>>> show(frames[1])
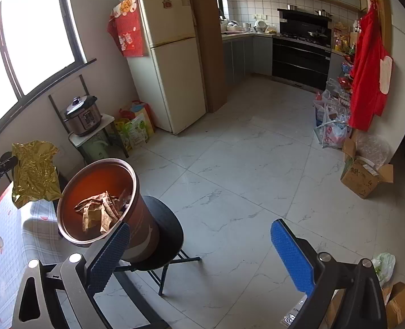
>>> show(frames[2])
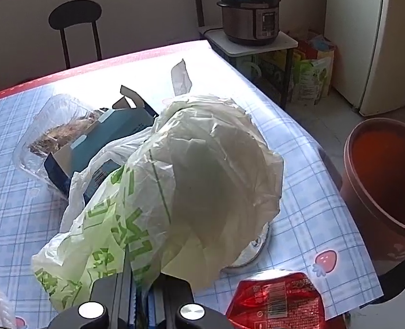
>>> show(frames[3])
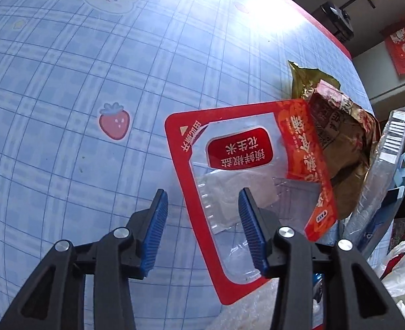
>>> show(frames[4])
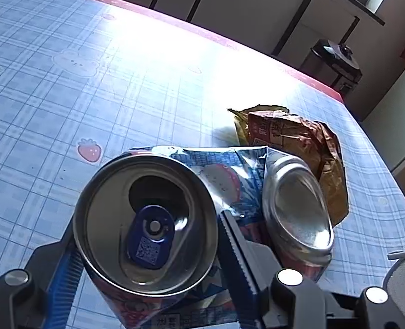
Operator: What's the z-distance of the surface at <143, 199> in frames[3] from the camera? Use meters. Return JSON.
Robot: {"estimate_m": 0.16}
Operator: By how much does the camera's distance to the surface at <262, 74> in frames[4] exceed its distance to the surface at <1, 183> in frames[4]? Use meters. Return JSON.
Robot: {"estimate_m": 0.35}
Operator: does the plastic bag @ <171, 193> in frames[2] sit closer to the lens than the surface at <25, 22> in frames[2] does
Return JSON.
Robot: {"estimate": true}
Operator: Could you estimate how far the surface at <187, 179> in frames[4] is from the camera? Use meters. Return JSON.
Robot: {"estimate_m": 0.11}
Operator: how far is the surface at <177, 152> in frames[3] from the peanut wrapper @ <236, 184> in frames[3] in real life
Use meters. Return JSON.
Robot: {"estimate_m": 0.05}
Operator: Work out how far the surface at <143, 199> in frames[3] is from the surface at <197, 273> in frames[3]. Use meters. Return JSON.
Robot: {"estimate_m": 0.08}
